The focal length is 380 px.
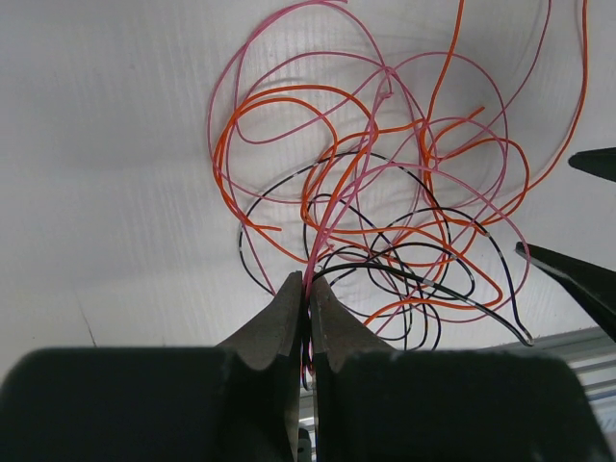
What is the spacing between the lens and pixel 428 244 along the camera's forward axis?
258 millimetres

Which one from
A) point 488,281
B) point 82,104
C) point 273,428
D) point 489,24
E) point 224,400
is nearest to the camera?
point 224,400

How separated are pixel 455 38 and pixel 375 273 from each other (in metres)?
0.148

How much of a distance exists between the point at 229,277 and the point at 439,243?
0.144 meters

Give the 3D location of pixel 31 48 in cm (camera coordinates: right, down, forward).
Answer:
(-12.3, -8.3, 16.5)

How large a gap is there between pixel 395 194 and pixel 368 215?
0.069 feet

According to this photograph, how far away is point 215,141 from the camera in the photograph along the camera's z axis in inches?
7.85

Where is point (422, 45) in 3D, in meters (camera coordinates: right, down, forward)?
(0.060, -0.103, 0.201)

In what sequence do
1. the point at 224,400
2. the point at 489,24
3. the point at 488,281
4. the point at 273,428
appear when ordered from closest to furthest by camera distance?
1. the point at 224,400
2. the point at 273,428
3. the point at 489,24
4. the point at 488,281

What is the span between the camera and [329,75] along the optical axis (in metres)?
0.198

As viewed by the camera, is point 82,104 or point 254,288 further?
point 254,288

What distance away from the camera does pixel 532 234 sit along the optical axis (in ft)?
0.910

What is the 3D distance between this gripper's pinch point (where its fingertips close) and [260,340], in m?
0.069

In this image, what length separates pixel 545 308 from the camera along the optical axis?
0.318 meters

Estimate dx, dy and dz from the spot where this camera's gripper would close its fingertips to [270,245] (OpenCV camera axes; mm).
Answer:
(-22, -12, 83)

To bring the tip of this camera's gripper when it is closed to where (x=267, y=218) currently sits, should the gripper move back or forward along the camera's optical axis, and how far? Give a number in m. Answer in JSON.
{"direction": "forward", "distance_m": 0.075}

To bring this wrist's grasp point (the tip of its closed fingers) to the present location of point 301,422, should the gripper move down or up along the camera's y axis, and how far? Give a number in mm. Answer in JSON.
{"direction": "down", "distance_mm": 136}

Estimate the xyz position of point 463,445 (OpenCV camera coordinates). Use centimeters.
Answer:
(1.2, 1.6, 2.9)

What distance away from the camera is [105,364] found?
0.033 metres

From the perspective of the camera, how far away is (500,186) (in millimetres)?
252

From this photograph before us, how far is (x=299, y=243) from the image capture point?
23.7 centimetres

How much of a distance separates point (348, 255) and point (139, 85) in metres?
0.153

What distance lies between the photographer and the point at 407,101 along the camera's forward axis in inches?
8.38

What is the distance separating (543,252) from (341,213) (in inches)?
4.28

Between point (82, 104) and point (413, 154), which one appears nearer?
point (82, 104)

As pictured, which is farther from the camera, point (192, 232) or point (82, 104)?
point (192, 232)

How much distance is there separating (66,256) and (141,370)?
0.213 m
